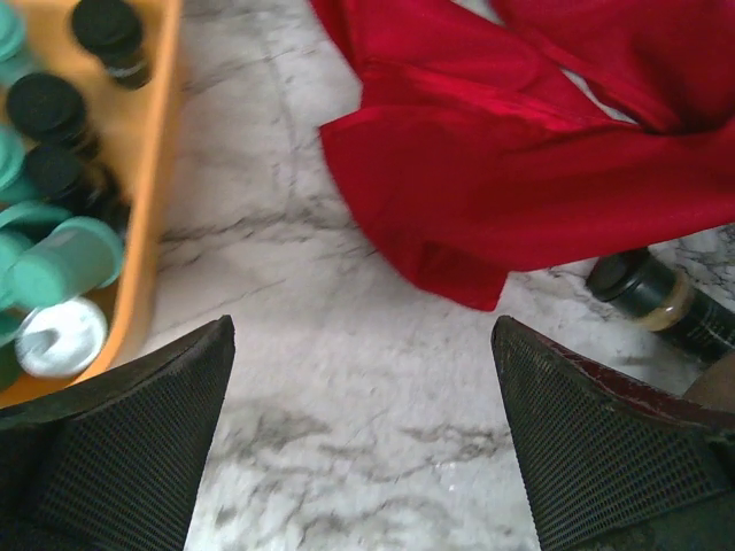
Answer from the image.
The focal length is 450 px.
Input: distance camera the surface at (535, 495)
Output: ~113mm.
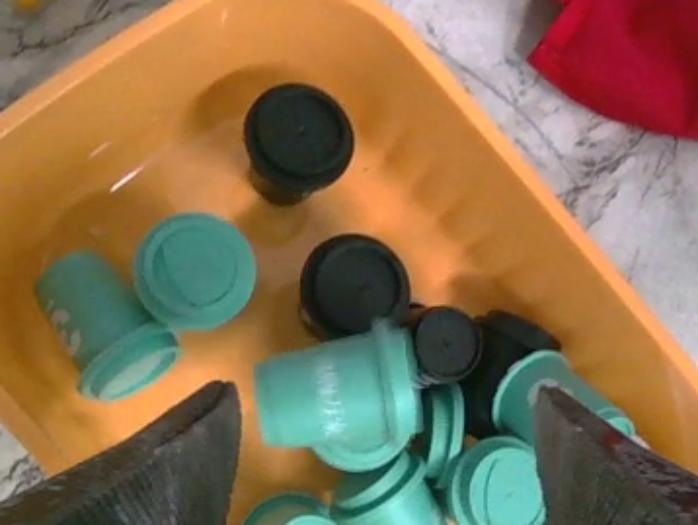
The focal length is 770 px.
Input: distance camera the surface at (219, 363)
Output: ~268mm.
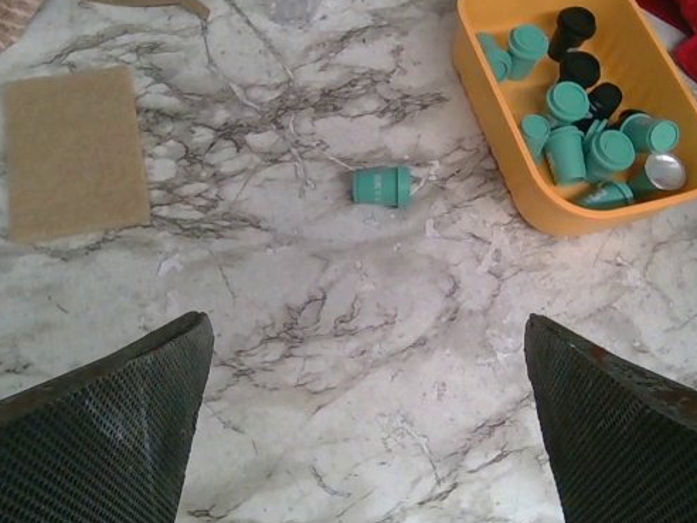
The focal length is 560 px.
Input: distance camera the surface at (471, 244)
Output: ~441mm.
